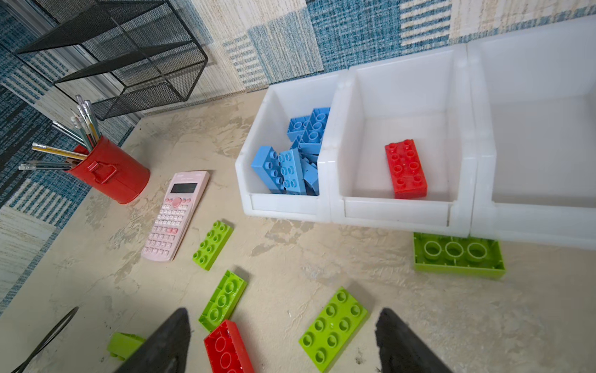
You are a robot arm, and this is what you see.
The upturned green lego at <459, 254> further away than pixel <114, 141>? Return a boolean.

False

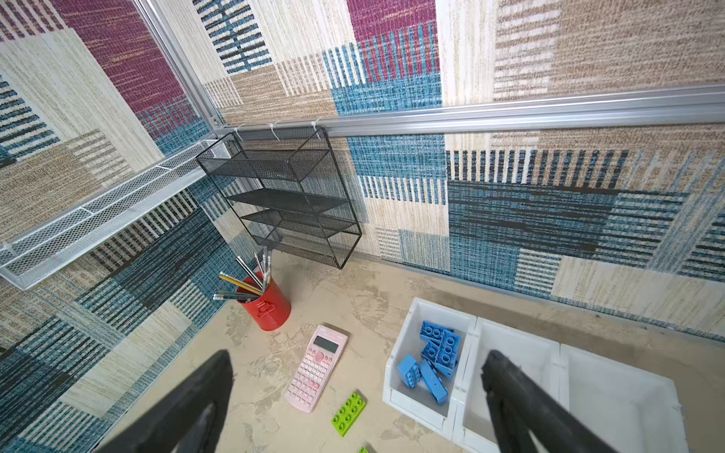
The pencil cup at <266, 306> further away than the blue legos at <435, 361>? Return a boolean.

True

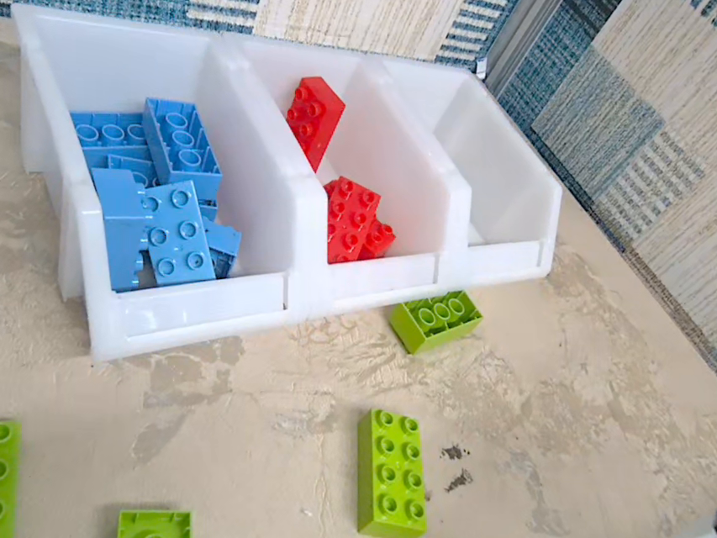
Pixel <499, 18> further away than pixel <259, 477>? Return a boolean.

True

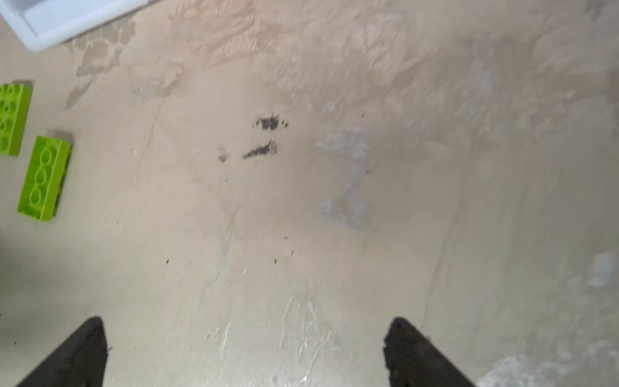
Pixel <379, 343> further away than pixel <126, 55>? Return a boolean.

False

